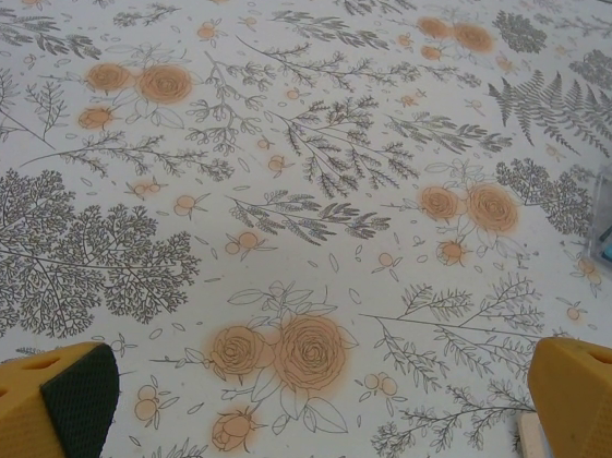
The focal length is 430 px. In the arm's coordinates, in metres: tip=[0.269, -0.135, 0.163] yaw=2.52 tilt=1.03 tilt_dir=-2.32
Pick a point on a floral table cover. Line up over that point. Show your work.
Floral table cover: at (287, 169)
Going straight down, the gripper lands at: (262, 427)
Offset right in the picture ≈ 0.008 m
Offset up in the picture ≈ 0.163 m
Picture right, in the arm's axes = (cos(yaw), sin(yaw)) = (cos(2.52), sin(2.52)) = (-0.813, 0.582)
Picture up, in the arm's axes = (-sin(yaw), cos(yaw)) = (-0.582, -0.813)
Move = offset right · picture right + offset up · picture up = 0.008 · (-0.813, 0.582) + 0.163 · (-0.582, -0.813) = (-0.101, -0.128) m
Target = tip + move = (0.269, -0.135) + (-0.101, -0.128) = (0.168, -0.263) m
Length of the move = √((-0.101)² + (-0.128)²) = 0.163 m
Lined up to begin with (within 0.02 m)? 0.163 ≥ 0.02, so no
